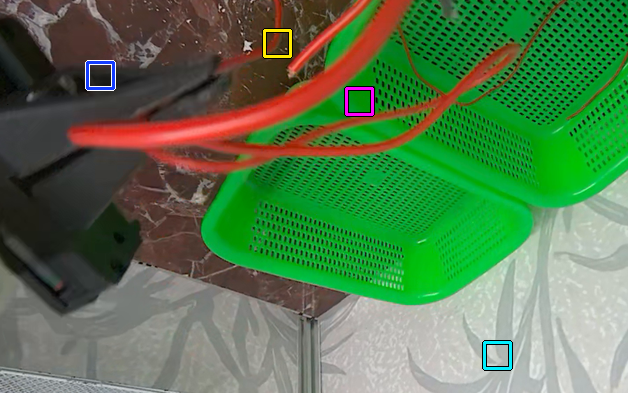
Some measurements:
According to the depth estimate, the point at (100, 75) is 23.2 centimeters from the camera.
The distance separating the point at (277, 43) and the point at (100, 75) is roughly 30.7 centimeters.
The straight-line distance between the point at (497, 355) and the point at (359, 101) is 40.2 centimeters.
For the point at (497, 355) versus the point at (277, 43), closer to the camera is the point at (277, 43).
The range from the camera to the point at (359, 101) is 46.3 centimeters.
